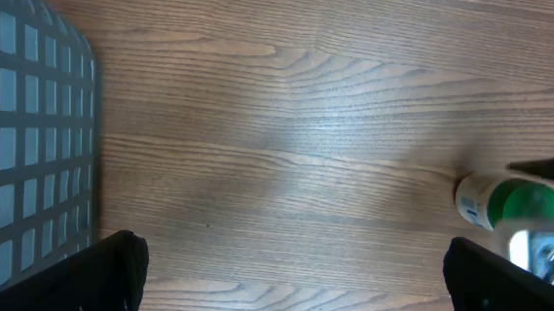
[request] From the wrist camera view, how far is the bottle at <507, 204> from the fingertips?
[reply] About 11.6 inches
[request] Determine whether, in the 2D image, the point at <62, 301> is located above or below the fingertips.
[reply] Below
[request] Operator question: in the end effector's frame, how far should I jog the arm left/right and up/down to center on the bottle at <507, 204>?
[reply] Right: 8.2 inches, down: 4.7 inches
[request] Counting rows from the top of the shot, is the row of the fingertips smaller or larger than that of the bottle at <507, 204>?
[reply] Larger
